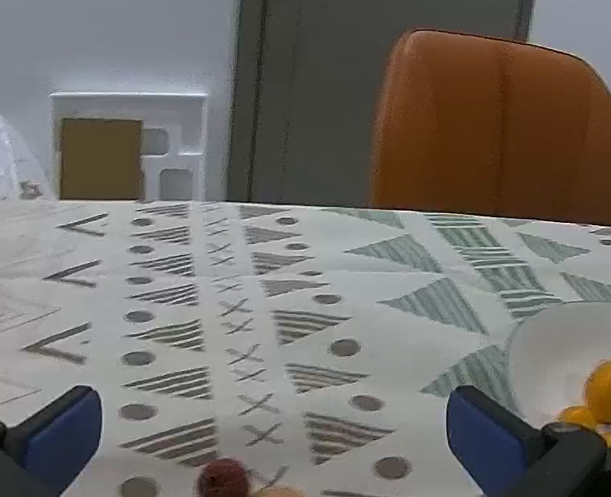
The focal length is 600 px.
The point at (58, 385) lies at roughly 30.2 centimetres from the camera.
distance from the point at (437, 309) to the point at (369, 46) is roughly 140.1 centimetres
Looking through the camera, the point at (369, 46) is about 166.6 centimetres away.
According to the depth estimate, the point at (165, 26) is 156.1 centimetres from the camera.
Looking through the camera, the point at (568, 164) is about 85.5 centimetres away.
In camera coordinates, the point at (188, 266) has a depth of 44.0 centimetres.
